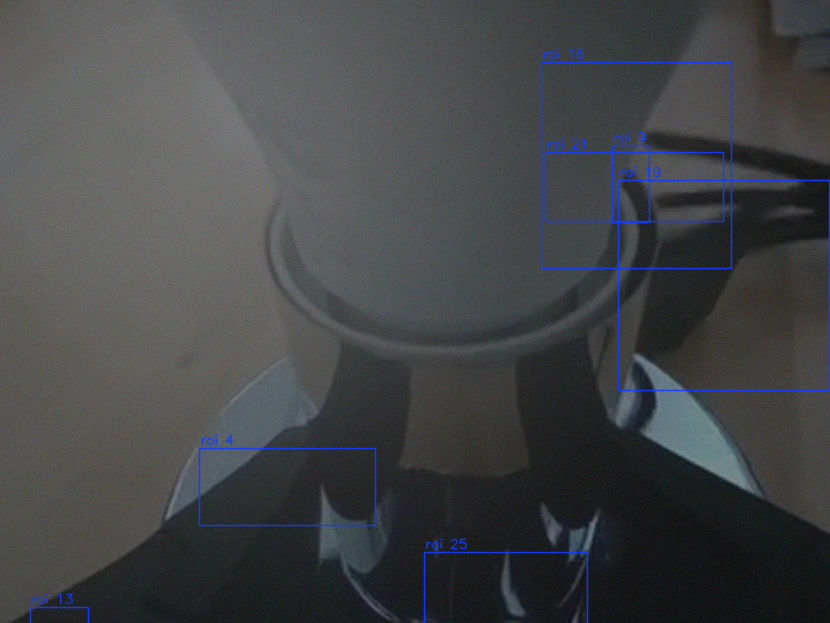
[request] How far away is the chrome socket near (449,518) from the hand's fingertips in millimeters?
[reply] 18
